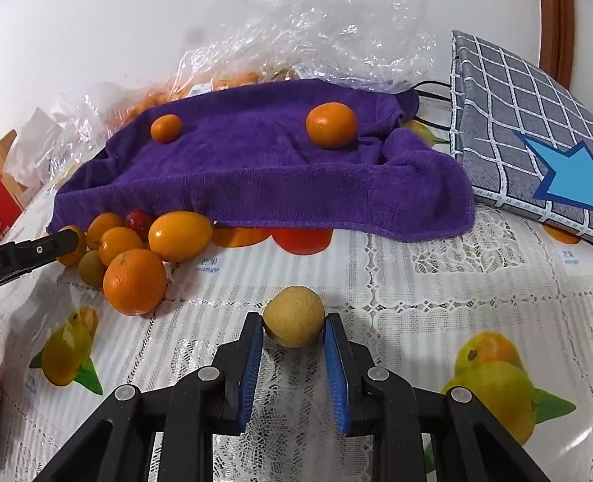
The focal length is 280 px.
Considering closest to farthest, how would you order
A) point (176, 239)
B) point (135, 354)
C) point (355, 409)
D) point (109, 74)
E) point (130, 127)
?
point (355, 409) → point (135, 354) → point (176, 239) → point (130, 127) → point (109, 74)

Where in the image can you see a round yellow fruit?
(293, 321)

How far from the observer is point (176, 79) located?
0.401 m

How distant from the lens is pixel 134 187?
0.180 metres

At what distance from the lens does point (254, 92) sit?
309 mm

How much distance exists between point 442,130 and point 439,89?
0.116 m

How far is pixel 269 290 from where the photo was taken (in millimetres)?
148

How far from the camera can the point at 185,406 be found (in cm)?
6.0

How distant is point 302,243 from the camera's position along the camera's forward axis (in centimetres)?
16.8

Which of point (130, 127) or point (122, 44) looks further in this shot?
point (122, 44)

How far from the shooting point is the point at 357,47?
281 millimetres

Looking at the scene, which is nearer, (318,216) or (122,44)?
(318,216)

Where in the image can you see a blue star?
(549, 155)

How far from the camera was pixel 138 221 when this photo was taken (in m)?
0.181

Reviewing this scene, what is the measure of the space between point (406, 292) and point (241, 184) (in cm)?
11.3

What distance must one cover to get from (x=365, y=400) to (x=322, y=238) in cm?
11.0

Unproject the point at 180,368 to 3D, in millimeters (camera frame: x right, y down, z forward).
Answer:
(-59, 64, 121)

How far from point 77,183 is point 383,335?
1.056 feet

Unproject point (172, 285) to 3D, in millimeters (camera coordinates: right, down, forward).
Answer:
(-76, 27, 159)
